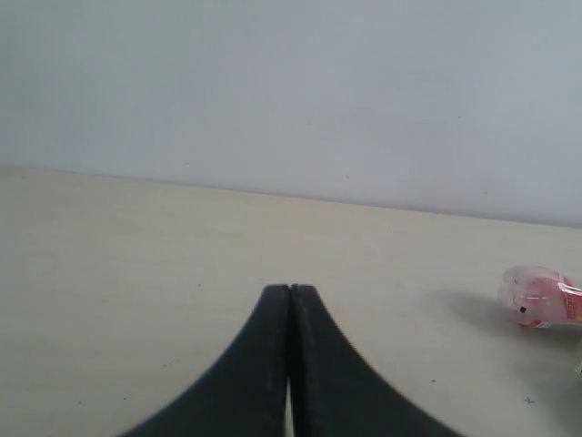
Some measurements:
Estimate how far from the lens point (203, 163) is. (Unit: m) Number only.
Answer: 0.676
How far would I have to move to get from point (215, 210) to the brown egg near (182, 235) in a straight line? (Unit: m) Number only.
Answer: not in this picture
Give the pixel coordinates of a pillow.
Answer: can't see any pillow
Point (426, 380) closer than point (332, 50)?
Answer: yes
